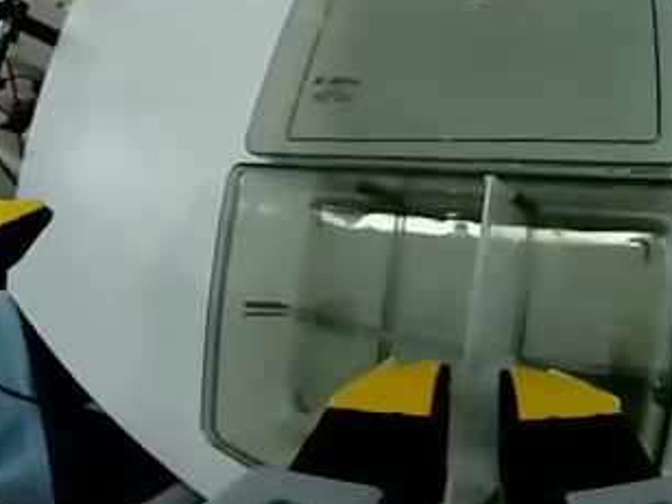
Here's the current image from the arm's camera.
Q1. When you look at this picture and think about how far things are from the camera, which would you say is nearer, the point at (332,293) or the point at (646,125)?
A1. The point at (646,125), I think.

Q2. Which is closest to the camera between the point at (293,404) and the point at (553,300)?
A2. the point at (553,300)

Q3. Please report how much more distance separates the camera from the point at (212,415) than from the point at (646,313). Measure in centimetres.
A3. Close to 5.4cm.

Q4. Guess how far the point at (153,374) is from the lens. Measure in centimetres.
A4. Looks like 28.8cm.

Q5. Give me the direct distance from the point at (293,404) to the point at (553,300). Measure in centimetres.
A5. Roughly 12.7cm in a straight line.

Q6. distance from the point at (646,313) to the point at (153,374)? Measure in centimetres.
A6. Just about 28.3cm.

